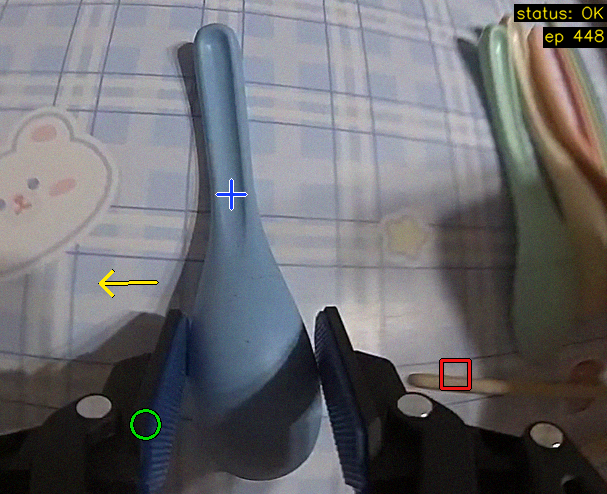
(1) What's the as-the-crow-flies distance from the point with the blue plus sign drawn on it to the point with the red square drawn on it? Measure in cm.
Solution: 10.4cm or so.
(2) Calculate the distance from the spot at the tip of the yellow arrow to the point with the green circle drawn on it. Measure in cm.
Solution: 7.0cm
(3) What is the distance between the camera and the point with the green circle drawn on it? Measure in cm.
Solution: Roughly 7.2cm.
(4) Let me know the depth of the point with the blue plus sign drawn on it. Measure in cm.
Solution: It's 13.5cm away.
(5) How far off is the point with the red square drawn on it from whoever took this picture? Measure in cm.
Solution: 15.6cm from the camera.
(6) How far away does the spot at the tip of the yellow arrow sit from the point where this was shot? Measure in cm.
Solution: Looks like 12.9cm.
